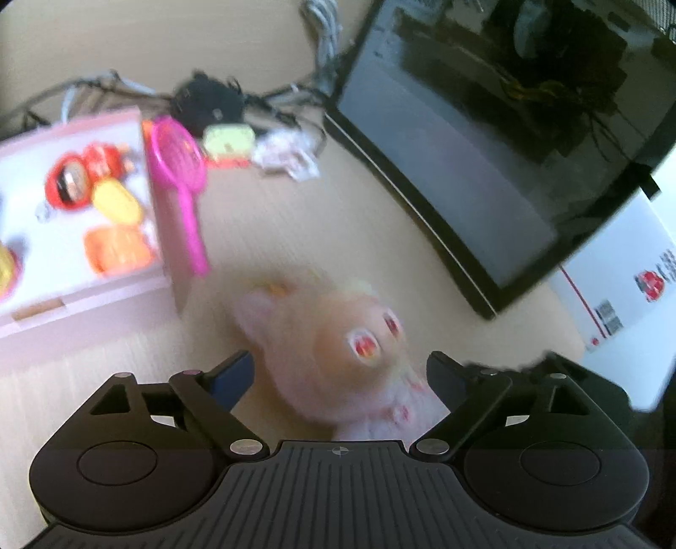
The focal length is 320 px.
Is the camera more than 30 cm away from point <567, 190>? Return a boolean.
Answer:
False
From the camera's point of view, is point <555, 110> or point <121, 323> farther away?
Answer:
Point <555, 110>
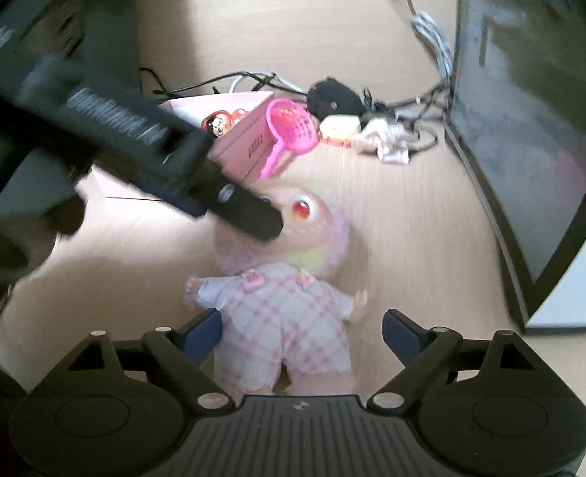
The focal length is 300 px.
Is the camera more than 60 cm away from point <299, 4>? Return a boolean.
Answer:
False
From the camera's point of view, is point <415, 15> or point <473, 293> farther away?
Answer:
Point <415, 15>
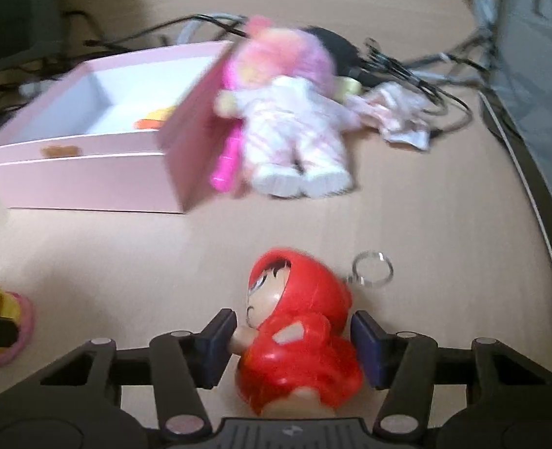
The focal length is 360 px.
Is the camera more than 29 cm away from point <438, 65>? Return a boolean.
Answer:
True
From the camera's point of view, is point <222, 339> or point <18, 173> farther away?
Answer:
Point <18, 173>
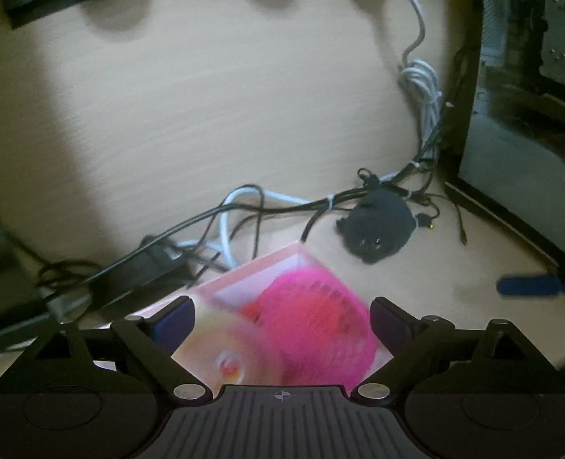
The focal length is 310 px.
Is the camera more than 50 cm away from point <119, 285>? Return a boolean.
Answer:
False
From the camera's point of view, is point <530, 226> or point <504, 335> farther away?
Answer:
Point <530, 226>
